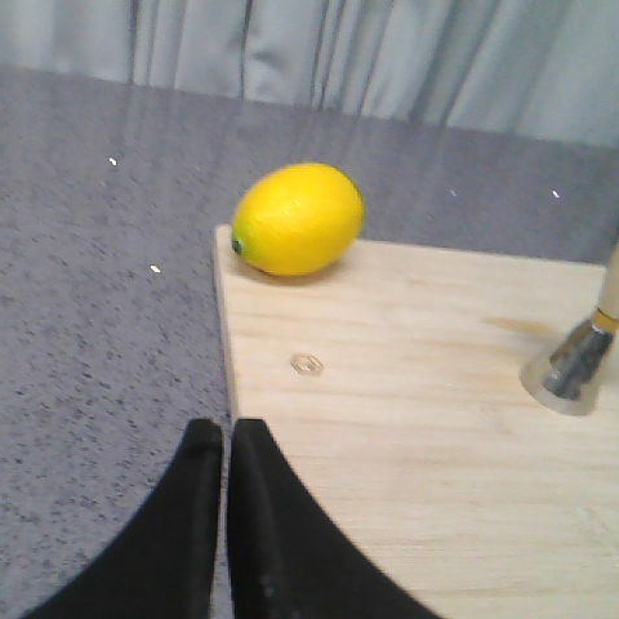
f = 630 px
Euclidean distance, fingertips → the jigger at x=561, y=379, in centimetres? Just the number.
28.5
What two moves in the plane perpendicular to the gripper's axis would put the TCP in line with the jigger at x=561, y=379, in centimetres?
right 17.9, down 9.5
